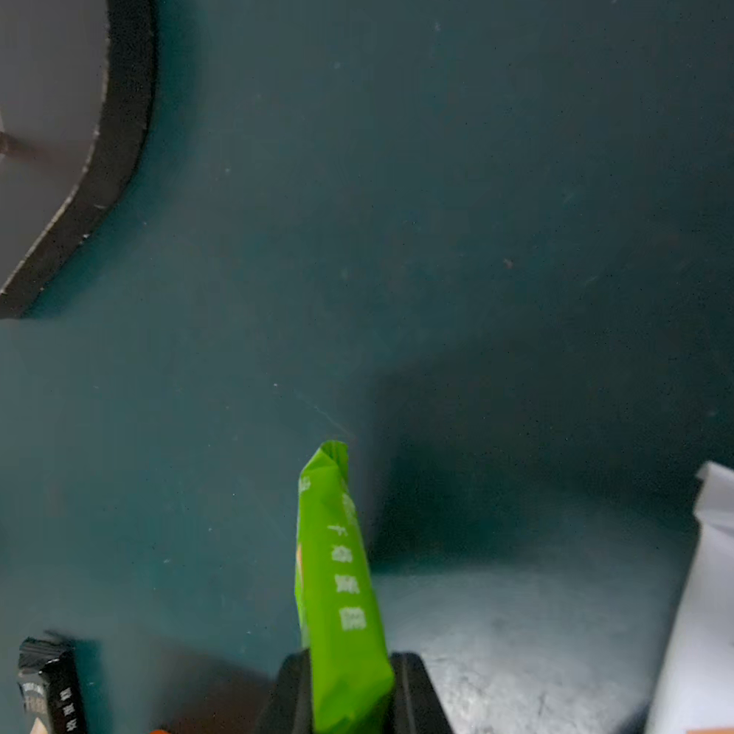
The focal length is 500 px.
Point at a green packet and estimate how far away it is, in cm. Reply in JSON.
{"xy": [352, 676], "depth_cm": 8.0}
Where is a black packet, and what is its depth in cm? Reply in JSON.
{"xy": [48, 679], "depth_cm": 27.3}
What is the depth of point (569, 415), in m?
0.121
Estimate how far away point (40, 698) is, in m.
0.276
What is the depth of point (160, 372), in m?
0.219
